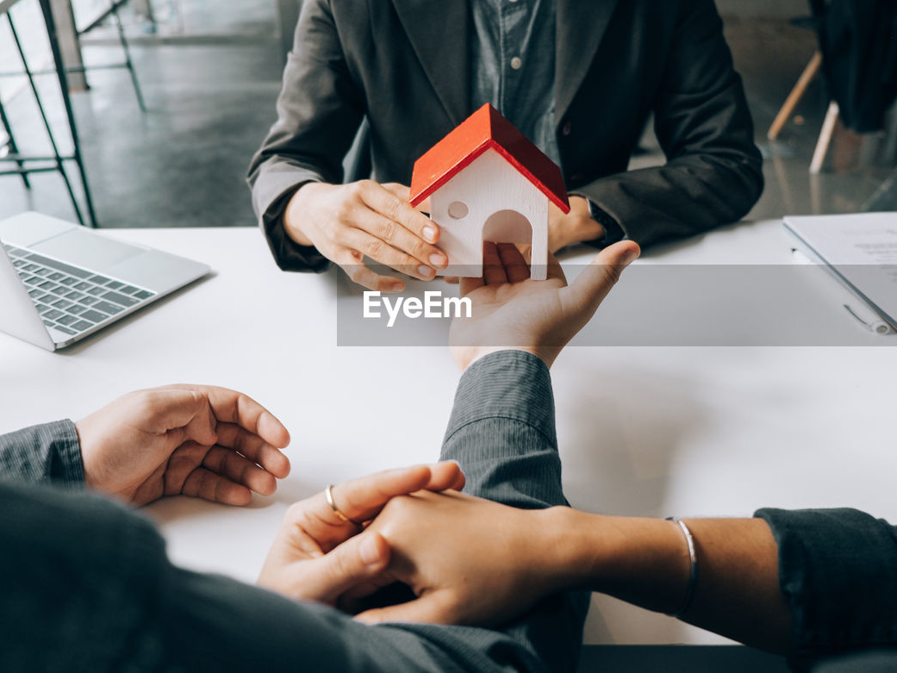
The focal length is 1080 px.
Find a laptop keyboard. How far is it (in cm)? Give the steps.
Pixel: (72, 292)
Edges: (9, 257), (128, 309)
Apparent span = √((128 - 9)² + (309 - 257)²) = 130 px
True span ≈ 11.1 cm
Distance = focal length × true span / apparent span = 1080 × 11.1 / 130 = 92.2 cm
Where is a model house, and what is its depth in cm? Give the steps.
Pixel: (488, 192)
Edges: (459, 126), (534, 278)
Apparent span = √((534 - 459)² + (278 - 126)²) = 169 px
True span ≈ 13.0 cm
Distance = focal length × true span / apparent span = 1080 × 13.0 / 169 = 83.1 cm
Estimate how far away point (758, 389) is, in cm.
83.0
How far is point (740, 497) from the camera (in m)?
0.736
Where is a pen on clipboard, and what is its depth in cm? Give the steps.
Pixel: (856, 308)
Edges: (790, 249), (887, 334)
Apparent span = √((887 - 790)² + (334 - 249)²) = 129 px
True span ≈ 10.8 cm
Distance = focal length × true span / apparent span = 1080 × 10.8 / 129 = 90.4 cm
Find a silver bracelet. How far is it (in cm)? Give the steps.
Pixel: (692, 567)
Edges: (682, 518), (682, 618)
Apparent span = 618 - 518 = 100 px
True span ≈ 6.1 cm
Distance = focal length × true span / apparent span = 1080 × 6.1 / 100 = 65.9 cm
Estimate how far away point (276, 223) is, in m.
0.962
